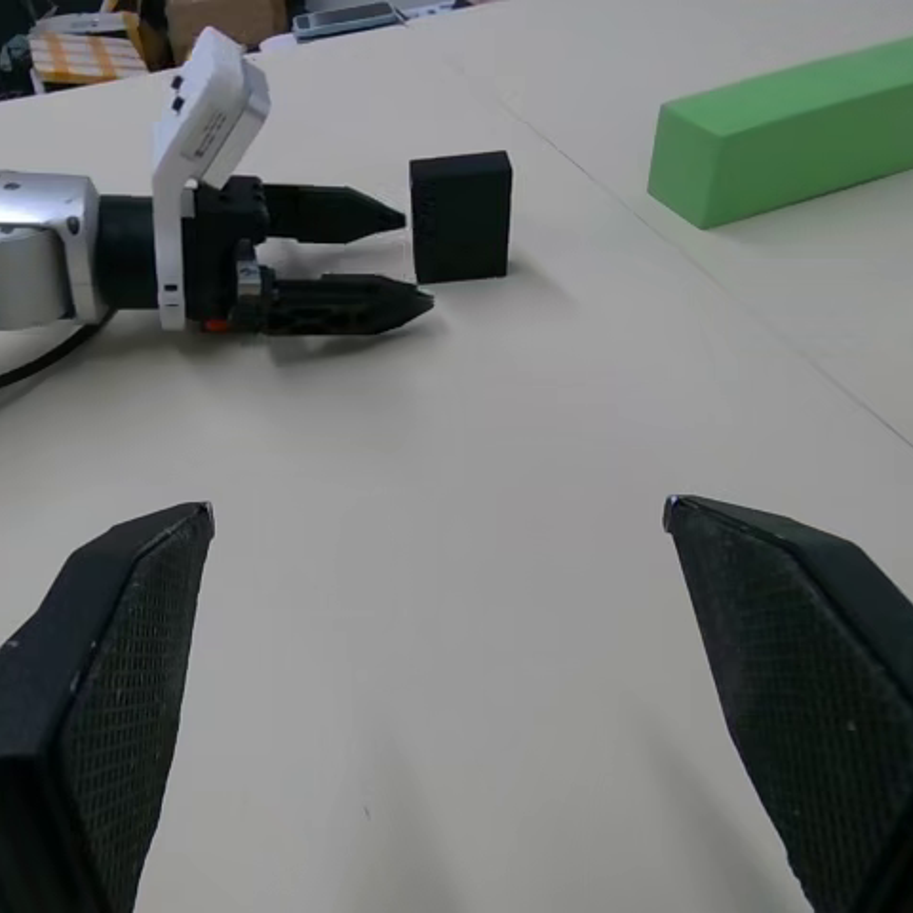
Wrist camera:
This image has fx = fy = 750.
Operator: How wide is the small black box seen at (461, 194), so I know how far to open the claw?
Robot: 4 centimetres.
